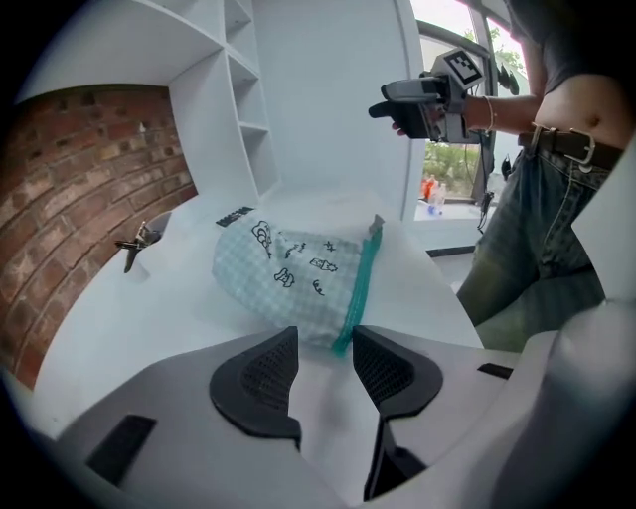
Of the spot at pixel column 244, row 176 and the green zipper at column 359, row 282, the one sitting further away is the spot at pixel column 244, row 176.
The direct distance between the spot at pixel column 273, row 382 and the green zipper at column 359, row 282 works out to 11 centimetres.
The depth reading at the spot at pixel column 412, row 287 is 15 centimetres.
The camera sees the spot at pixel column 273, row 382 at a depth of 7 centimetres.
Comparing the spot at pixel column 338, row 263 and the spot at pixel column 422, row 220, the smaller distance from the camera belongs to the spot at pixel column 338, row 263.
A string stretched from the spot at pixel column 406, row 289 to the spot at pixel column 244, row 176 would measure 50 centimetres.
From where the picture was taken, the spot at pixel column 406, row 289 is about 15 centimetres away.
